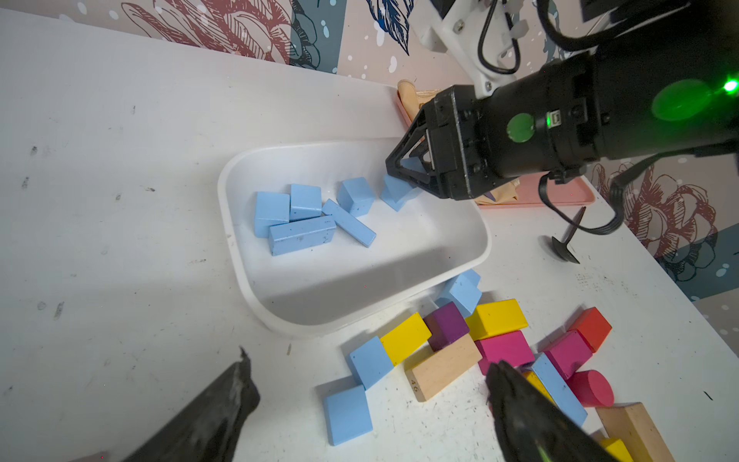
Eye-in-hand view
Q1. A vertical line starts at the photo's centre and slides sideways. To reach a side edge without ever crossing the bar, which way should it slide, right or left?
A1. left

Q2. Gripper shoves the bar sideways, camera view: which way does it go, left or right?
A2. right

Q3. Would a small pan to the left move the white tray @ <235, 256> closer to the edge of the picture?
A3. no

